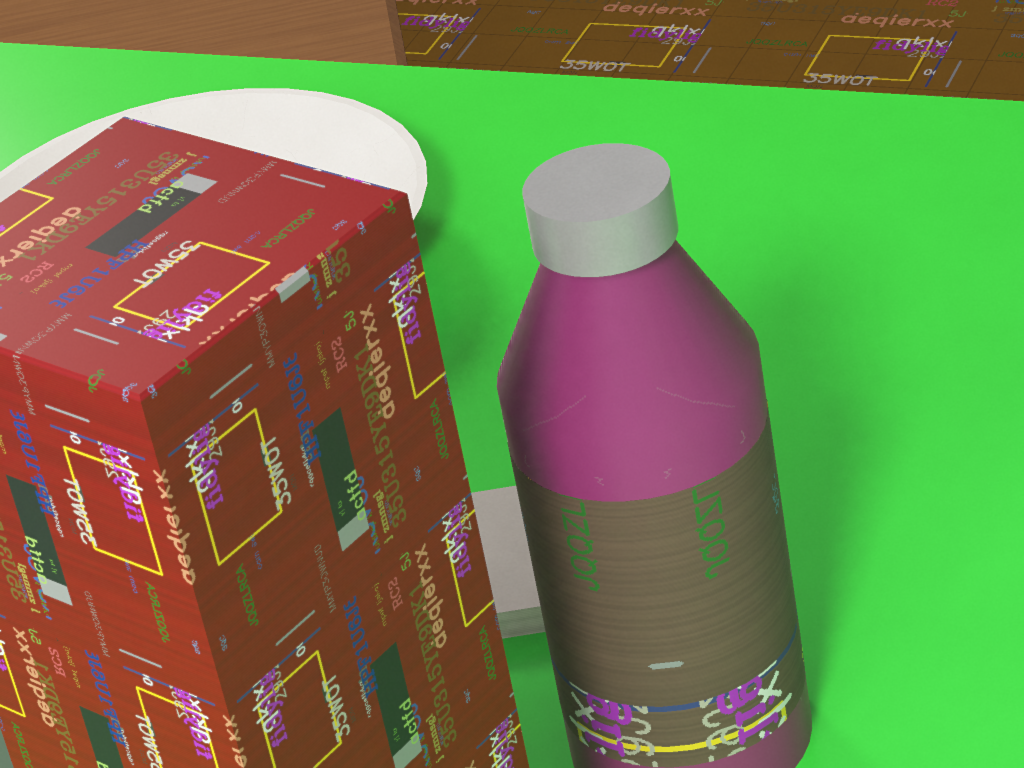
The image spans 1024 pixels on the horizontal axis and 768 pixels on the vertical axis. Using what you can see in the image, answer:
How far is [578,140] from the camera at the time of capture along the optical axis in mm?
927

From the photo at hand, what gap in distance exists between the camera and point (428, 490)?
55.9 centimetres

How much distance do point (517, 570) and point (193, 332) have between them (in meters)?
0.25

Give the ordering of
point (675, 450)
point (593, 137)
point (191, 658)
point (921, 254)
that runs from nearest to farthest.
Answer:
point (191, 658), point (675, 450), point (921, 254), point (593, 137)

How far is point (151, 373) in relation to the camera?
497 mm

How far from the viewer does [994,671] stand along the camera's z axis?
69.7 cm

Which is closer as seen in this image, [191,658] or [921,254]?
[191,658]

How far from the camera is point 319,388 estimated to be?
1.730 ft

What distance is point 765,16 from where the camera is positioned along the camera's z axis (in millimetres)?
2836

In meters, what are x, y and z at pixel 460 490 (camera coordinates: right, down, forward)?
(-0.010, 0.020, 0.567)

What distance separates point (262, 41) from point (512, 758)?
1.38 meters

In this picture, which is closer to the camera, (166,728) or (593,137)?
(166,728)

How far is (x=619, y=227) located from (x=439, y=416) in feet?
0.23

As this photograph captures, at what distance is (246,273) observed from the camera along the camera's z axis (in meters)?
0.52

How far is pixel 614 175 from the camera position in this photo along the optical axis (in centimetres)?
61.5

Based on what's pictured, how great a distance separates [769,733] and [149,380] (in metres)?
0.22

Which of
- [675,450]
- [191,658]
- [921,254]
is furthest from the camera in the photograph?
[921,254]

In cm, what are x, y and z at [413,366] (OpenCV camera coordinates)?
(-1.8, -0.3, 54.7)

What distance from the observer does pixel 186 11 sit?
2.00 m

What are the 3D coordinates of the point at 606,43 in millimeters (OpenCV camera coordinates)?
(88, -317, 2843)

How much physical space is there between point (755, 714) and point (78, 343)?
0.21m
